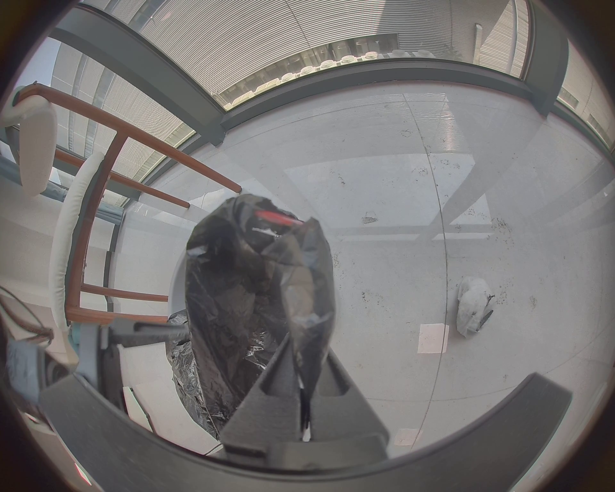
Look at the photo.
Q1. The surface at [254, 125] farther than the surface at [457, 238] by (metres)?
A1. 0.329

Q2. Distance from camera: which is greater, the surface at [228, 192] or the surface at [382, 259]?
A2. surface at [228, 192]

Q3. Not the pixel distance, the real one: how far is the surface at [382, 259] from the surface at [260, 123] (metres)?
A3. 0.706

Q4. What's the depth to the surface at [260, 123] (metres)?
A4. 0.588

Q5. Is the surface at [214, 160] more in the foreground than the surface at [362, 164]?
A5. No.

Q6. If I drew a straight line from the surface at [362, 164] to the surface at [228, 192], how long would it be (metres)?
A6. 0.460

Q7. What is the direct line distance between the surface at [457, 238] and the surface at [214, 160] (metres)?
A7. 0.931

